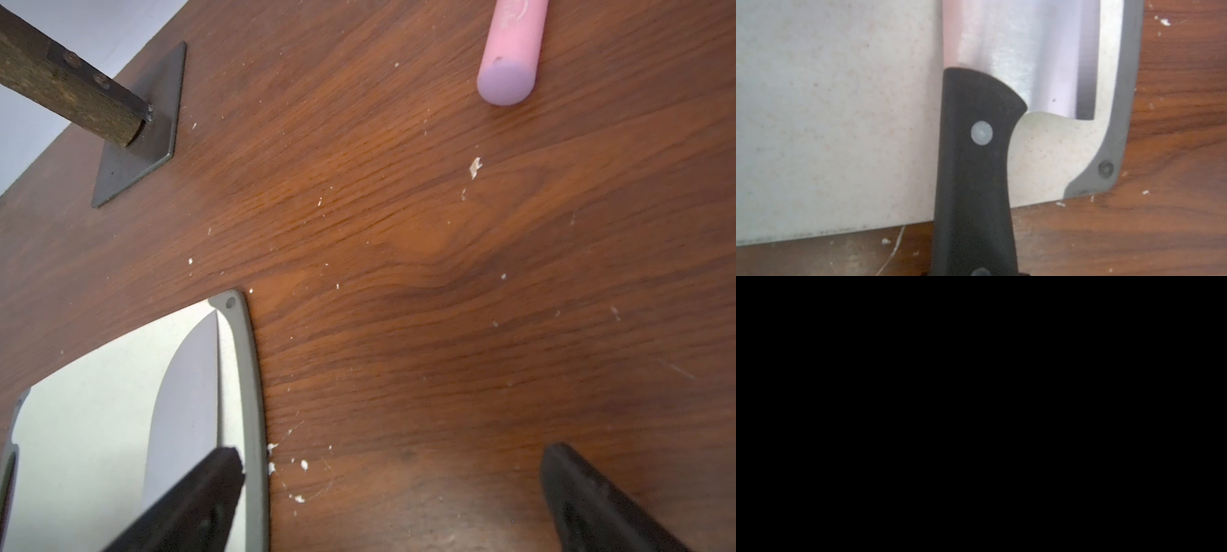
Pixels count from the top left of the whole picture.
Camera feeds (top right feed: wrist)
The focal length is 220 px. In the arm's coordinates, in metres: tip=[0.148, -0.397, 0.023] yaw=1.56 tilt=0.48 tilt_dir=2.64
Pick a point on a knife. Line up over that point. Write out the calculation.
Knife: at (1020, 25)
Going straight down, the gripper lands at: (977, 275)
Offset right in the image ≈ 0.019 m
Offset up in the image ≈ 0.099 m
Image right, in the arm's axes = (cos(yaw), sin(yaw)) = (cos(1.56), sin(1.56)) = (0.011, 1.000)
Image up, in the arm's axes = (-sin(yaw), cos(yaw)) = (-1.000, 0.011)
Move = offset right × image right + offset up × image up = 0.019 × (0.011, 1.000) + 0.099 × (-1.000, 0.011) = (-0.099, 0.020) m
Target = tip + move = (0.148, -0.397) + (-0.099, 0.020) = (0.049, -0.377) m
Distance to move = √((-0.099)² + 0.020²) = 0.101 m
Lined up before moving (within 0.02 m)? 0.101 ≥ 0.02, so no
